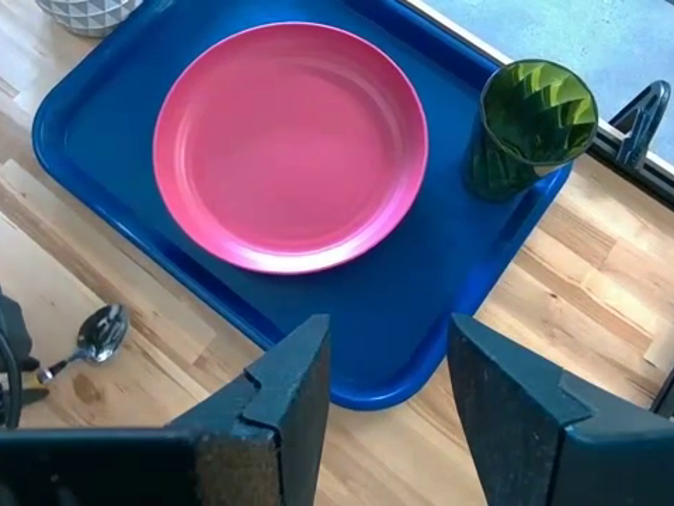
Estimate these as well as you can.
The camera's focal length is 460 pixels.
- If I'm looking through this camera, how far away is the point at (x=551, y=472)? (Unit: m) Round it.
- 0.06 meters
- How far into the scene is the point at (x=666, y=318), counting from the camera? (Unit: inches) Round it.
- 16 inches
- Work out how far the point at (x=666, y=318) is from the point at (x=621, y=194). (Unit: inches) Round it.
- 5 inches
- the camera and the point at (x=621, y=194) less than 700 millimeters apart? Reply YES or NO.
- YES
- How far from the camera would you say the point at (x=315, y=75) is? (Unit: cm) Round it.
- 46 centimeters
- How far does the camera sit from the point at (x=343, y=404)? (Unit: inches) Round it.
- 15 inches
